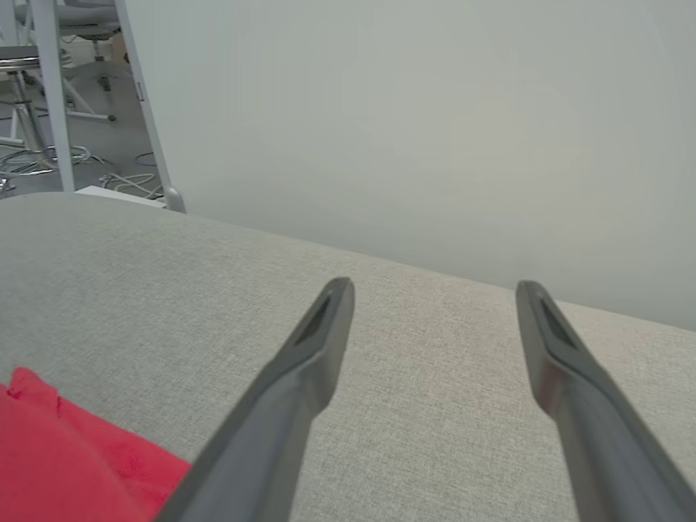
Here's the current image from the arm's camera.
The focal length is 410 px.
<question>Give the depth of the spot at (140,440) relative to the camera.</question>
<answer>11.0 in</answer>
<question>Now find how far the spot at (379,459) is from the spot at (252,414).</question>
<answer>8.8 in</answer>
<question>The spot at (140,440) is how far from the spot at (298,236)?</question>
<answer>22.7 in</answer>
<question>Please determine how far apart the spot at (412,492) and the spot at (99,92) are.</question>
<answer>125.1 in</answer>
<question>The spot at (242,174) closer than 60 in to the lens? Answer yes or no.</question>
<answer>yes</answer>
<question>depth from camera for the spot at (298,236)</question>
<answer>32.8 in</answer>
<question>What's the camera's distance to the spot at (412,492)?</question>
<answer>9.7 in</answer>
